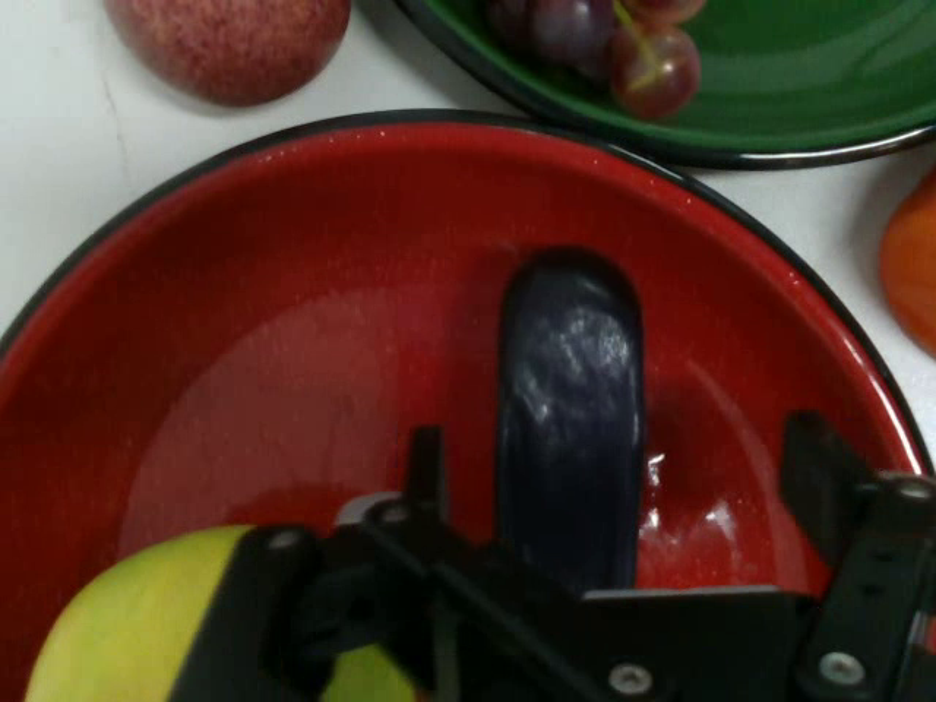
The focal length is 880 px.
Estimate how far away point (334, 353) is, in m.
0.233
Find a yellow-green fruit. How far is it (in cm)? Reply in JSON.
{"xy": [125, 622], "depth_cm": 17.2}
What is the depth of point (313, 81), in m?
0.235
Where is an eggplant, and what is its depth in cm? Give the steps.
Location: (571, 397)
Opposite edges: (498, 417), (644, 423)
Size in the image = sqrt((644 - 498)^2 + (423 - 417)^2) = 146 px
True size: about 3.3 cm
Depth = focal length * true size / size in the image = 880 * 3.3 / 146 = 19.9 cm
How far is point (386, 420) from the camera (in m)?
0.232
